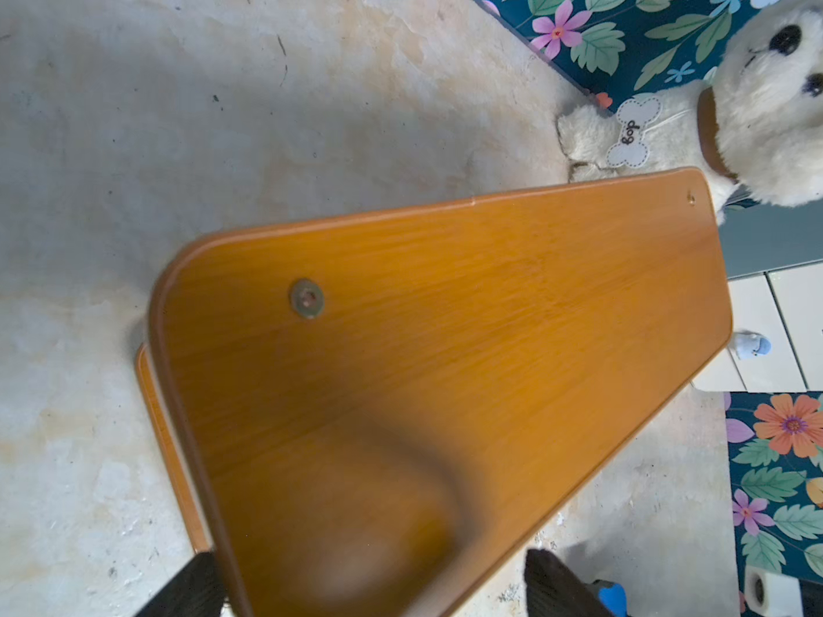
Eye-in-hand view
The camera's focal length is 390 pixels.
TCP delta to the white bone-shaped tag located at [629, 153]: right by 23.6 centimeters, up by 7.8 centimeters, forward by 34.5 centimeters
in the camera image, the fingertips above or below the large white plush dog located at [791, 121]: below
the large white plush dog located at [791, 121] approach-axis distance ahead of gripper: 26.0 centimeters
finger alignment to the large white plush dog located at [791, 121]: right by 29.9 centimeters, up by 10.0 centimeters
